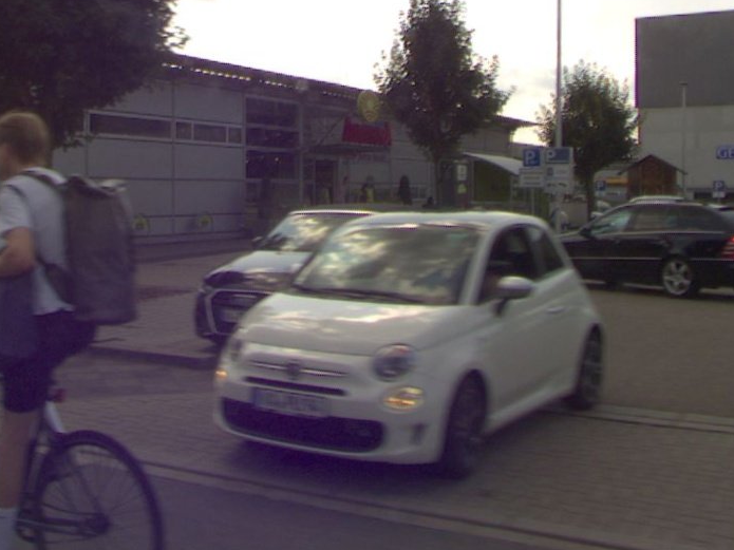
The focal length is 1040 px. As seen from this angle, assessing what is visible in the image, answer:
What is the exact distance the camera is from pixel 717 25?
6109 centimetres

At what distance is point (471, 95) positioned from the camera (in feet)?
89.8

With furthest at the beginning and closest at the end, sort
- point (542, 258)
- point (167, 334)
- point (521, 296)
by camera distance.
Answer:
point (542, 258)
point (521, 296)
point (167, 334)

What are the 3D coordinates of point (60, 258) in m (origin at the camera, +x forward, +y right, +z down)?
(3.48, -1.06, -0.05)

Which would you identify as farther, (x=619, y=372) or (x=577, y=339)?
(x=619, y=372)

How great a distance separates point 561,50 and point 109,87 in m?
13.7

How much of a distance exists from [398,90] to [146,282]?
2447 cm

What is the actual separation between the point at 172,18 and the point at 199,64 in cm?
1462

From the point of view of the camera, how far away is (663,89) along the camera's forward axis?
62.5 metres

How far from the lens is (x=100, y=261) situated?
146 inches

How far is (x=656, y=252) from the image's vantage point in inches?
645

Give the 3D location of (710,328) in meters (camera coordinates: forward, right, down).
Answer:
(12.59, 3.82, 0.55)

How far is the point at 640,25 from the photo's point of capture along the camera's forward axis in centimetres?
6274

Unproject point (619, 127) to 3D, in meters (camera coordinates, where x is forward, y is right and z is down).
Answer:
(40.76, 9.36, -5.45)

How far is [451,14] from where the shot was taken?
2739 cm

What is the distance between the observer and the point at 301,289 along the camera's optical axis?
23.4 feet

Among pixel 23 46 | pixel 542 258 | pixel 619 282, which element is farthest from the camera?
pixel 619 282

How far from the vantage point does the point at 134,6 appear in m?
12.9

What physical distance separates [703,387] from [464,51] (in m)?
19.2

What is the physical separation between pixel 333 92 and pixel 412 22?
8585 mm

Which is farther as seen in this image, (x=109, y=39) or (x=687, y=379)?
(x=109, y=39)

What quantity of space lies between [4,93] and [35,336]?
1089 cm
